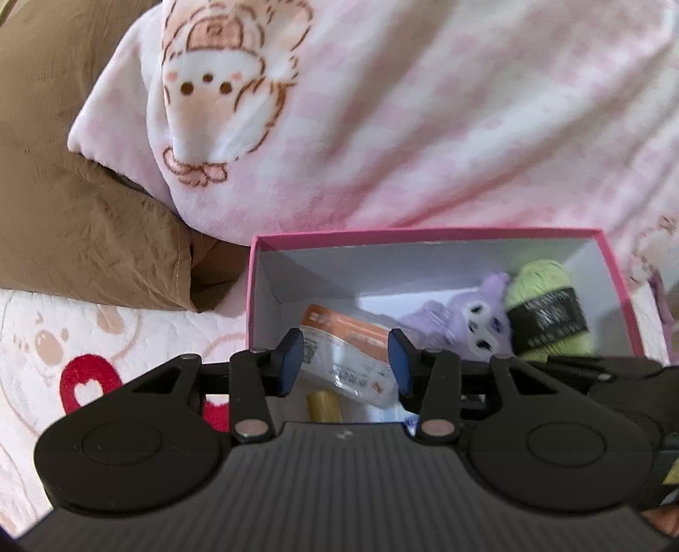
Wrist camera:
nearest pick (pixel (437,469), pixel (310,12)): pixel (437,469)
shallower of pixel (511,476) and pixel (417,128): pixel (511,476)
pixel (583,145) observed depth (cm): 19.1
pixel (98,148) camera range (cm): 16.3
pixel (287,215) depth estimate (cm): 21.1
